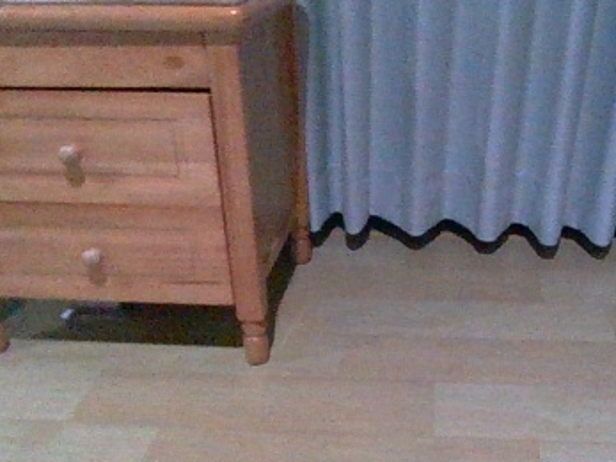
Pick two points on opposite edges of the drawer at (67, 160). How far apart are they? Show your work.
Actual size ≈ 13.7 cm
Endpoints: (67, 201), (69, 91)
Size in pixels = √((69 − 67)² + (201 − 91)²) = 110 px
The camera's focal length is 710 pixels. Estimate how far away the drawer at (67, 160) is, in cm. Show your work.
Distance = focal length × actual size ÷ size in pixels = 710 × 13.7 ÷ 110 = 88.4 cm
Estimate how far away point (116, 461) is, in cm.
89.3
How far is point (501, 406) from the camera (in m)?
1.004
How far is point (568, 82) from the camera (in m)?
1.181
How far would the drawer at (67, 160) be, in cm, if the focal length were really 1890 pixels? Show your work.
Distance = focal length × actual size ÷ size in pixels = 1890 × 13.7 ÷ 110 = 235.4 cm
